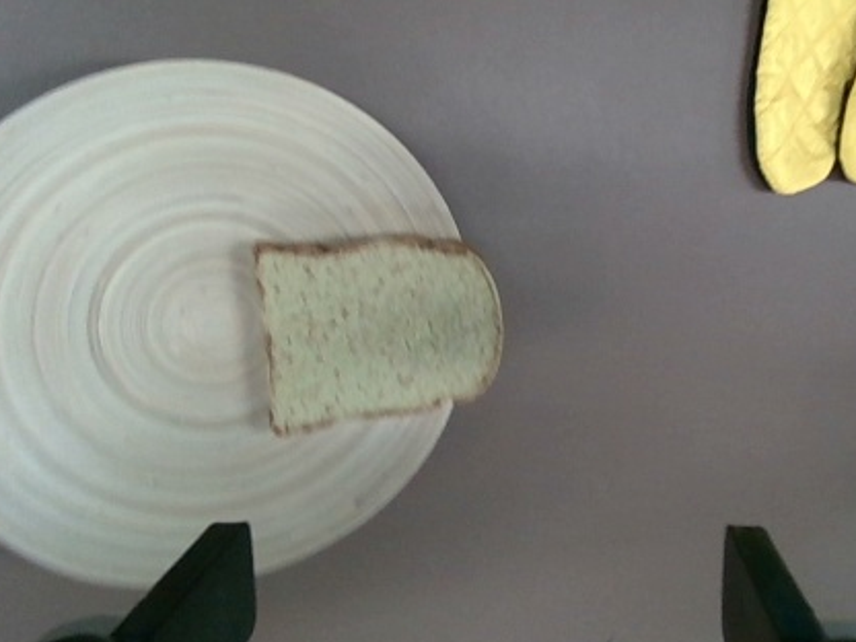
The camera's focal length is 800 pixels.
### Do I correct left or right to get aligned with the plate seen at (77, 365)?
Left

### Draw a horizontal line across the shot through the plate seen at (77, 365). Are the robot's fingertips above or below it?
Below

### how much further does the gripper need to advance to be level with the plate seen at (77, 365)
About 27.5 centimetres

